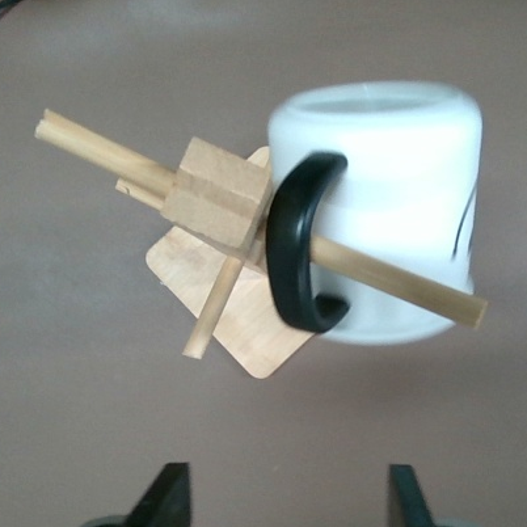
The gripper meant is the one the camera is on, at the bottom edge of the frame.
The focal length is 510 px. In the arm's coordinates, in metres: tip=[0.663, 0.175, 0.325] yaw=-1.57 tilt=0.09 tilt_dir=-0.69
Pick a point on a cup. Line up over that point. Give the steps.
Cup: pixel (382, 214)
Going straight down, the gripper lands at: (290, 371)
Gap right in the image ≈ 0.036 m
Gap up in the image ≈ 0.098 m
Image right, in the arm's axes = (cos(yaw), sin(yaw)) = (cos(-1.57), sin(-1.57)) = (0.001, -1.000)
Image up, in the arm's axes = (-sin(yaw), cos(yaw)) = (1.000, 0.001)
Move = gap right * image right + gap up * image up = 0.036 * (0.001, -1.000) + 0.098 * (1.000, 0.001) = (0.098, -0.036) m
Goal = tip + move = (0.663, 0.175) + (0.098, -0.036) = (0.761, 0.139) m
Length of the move = sqrt(0.098^2 + (-0.036)^2) = 0.104 m
Already lined up (within 0.02 m)? 0.104 >= 0.02, so no
